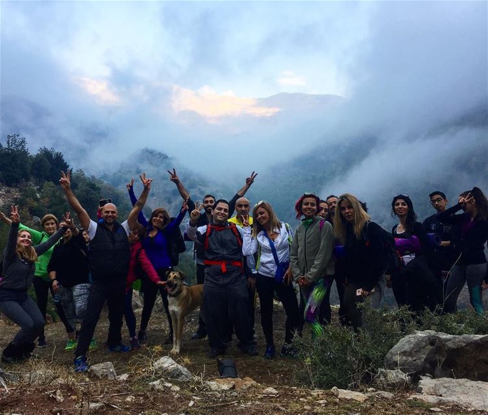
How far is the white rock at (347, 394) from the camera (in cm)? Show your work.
Edge pixels: (330, 390), (367, 398)
Real size ~ 31.6 cm
Size in pixels = sqrt((367 - 330)**2 + (398 - 390)**2) = 38 px
Focal length ~ 430 px
Distance = focal length * real size / size in pixels = 430 * 31.6 / 38 = 357.6 cm
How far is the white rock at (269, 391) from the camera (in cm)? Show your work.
Edge pixels: (263, 390), (278, 392)
Real size ~ 13.0 cm
Size in pixels = sqrt((278 - 263)**2 + (392 - 390)**2) = 15 px
Distance = focal length * real size / size in pixels = 430 * 13.0 / 15 = 372.7 cm
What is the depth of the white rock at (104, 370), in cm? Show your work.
Edge pixels: (88, 370), (115, 370)
Real size ~ 28.5 cm
Size in pixels = 115 - 88 = 27 px
Distance = focal length * real size / size in pixels = 430 * 28.5 / 27 = 453.9 cm
